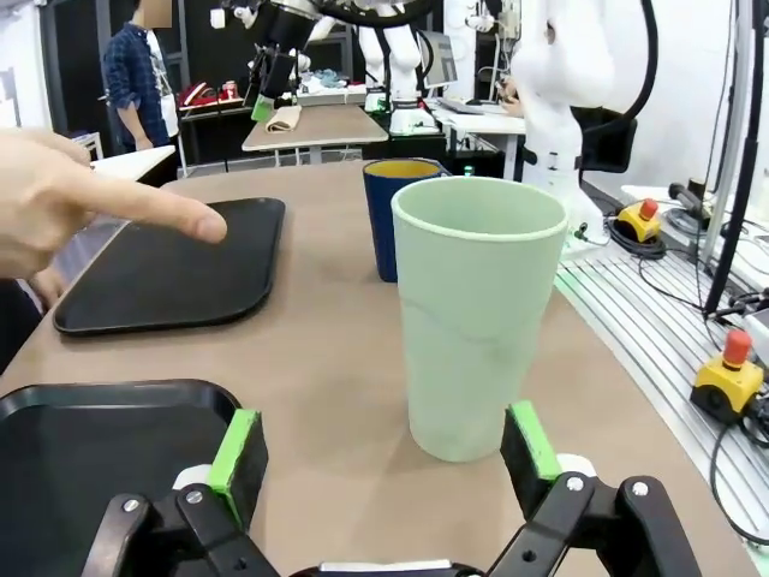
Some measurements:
**Question:** After mirroring the image top-to-bottom, which would appear higher, the mug or the tumbler?
**Answer:** The tumbler.

**Question:** If the camera may only move in a straight line, which of the mug or the tumbler is the shorter trip to bump?
**Answer:** The tumbler.

**Question:** After turning the picture upside down, would the tumbler end up nearer the top edge than the mug?
**Answer:** Yes.

**Question:** If both were the same real size, which would look smaller in the photo: the tumbler or the mug?
**Answer:** The mug.

